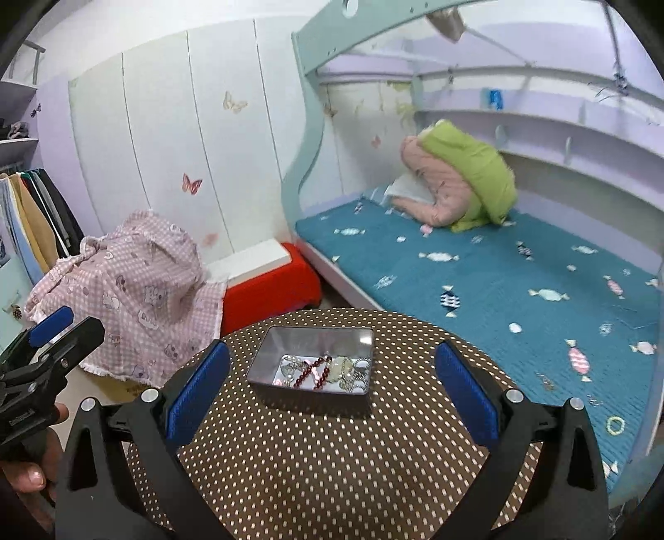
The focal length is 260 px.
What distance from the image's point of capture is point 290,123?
51.89 inches

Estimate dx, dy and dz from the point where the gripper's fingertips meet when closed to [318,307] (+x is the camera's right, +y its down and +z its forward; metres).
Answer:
(-0.079, 0.188, 1.427)

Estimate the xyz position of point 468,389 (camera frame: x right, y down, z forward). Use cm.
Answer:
(5.0, 4.3, 7.7)

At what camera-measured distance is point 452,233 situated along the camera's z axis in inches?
46.29

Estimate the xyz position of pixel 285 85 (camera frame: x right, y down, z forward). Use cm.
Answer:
(-26.8, -107.9, 119.6)

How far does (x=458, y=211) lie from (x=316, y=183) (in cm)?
87.6

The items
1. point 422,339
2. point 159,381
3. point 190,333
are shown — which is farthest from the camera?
point 190,333

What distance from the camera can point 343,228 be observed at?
1.409 meters

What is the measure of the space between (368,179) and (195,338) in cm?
146.0

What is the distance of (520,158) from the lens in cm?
109.4

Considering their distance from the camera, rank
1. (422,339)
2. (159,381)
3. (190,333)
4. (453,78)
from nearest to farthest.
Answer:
(422,339), (159,381), (190,333), (453,78)

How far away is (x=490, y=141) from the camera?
1.209 m

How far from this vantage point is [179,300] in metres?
1.018

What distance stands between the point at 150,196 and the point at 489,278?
169.3 centimetres

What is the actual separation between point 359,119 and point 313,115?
332mm

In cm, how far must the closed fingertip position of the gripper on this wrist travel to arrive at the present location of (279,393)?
18.1

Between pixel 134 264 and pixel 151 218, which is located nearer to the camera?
pixel 134 264

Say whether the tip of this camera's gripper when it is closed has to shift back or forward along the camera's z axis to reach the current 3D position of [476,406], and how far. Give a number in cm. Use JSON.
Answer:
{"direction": "back", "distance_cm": 6.0}

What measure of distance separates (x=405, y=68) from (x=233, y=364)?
6.698 ft

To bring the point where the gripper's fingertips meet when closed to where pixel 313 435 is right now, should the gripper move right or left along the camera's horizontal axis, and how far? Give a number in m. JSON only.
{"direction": "left", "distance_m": 0.022}

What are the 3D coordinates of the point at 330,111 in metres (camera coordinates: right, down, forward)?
(-0.010, -0.993, 1.382)

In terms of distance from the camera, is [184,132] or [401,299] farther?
[184,132]

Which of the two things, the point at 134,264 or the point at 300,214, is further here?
the point at 300,214

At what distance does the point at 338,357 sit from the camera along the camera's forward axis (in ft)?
1.141

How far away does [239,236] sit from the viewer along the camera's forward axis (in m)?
1.482

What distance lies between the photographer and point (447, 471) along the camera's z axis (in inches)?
7.39

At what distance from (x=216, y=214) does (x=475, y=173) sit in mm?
1411
